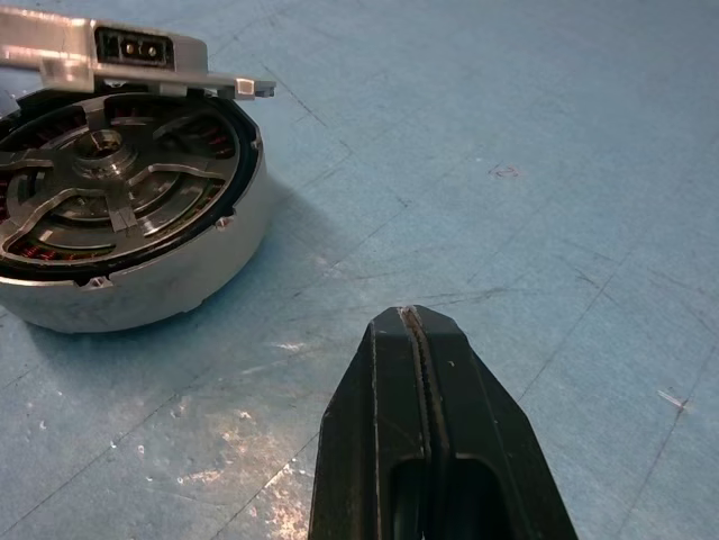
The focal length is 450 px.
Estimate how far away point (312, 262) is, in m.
0.16
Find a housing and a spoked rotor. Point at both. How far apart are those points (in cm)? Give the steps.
Housing: at (169, 270), depth ~ 11.7 cm
Spoked rotor: at (107, 187), depth ~ 13.1 cm
Difference in the image plane ~ 3.5 cm
Depth difference = 13.1 - 11.7 = 1.4 cm
Distance = sqrt(difference in the image plane**2 + depth difference**2) = sqrt(3.5**2 + 1.4**2) = 3.8 cm
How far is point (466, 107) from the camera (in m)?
0.21
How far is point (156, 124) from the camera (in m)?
0.15
